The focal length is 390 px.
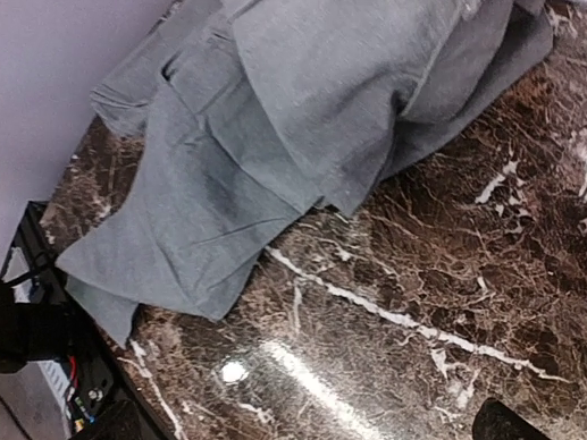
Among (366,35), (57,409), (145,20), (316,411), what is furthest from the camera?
(145,20)

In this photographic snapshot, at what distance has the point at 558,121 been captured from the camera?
8.47 inches

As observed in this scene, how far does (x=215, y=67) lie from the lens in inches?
11.01

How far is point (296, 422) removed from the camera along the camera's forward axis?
25.3 centimetres

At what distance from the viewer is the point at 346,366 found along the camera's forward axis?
24.7 centimetres

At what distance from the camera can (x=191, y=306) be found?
0.286 metres

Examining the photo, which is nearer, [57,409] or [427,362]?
[427,362]

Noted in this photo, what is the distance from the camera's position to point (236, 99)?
0.280m

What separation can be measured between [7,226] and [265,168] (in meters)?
0.422

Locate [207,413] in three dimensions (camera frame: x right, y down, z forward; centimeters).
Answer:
(-7.1, 15.7, 28.5)

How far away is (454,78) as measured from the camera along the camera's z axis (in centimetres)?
18.1

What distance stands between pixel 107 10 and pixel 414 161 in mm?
408

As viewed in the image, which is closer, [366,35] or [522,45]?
[366,35]

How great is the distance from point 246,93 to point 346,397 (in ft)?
0.752

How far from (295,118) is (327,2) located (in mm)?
70

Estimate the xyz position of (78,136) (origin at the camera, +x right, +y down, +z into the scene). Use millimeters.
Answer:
(-291, -114, 466)

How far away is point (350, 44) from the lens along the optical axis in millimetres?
189

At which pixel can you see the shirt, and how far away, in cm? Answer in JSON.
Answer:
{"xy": [295, 106], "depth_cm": 20.7}
